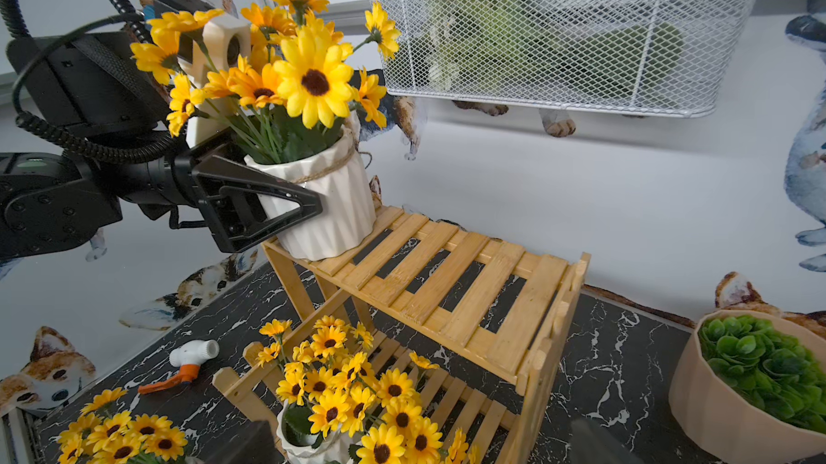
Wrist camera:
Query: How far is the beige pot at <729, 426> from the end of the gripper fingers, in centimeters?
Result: 40.3 centimeters
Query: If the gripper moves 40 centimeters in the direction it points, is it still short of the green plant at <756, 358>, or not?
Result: No
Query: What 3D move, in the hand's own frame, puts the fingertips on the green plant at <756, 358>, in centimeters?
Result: Right: 34.4 centimeters, down: 13.8 centimeters, forward: 18.1 centimeters
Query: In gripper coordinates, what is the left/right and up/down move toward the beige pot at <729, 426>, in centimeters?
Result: Right: 31.7 centimeters, down: 19.8 centimeters
